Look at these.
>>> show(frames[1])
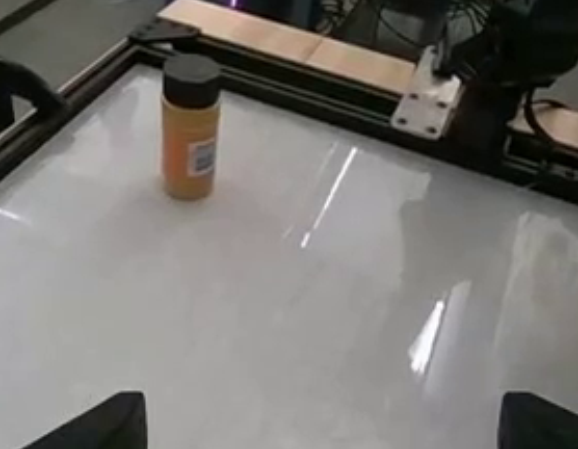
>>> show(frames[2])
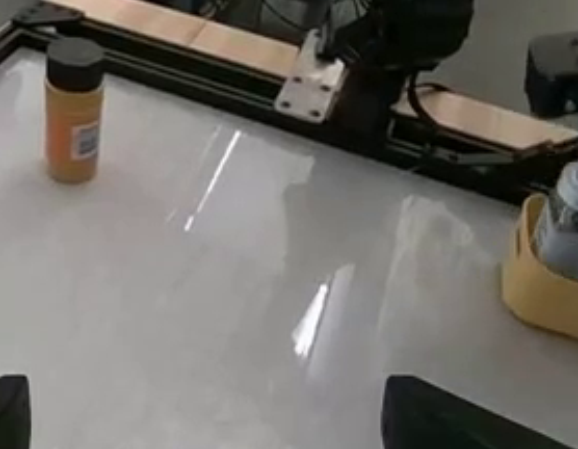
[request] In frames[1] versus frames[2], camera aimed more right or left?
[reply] left
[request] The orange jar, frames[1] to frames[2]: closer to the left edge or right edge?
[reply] left edge
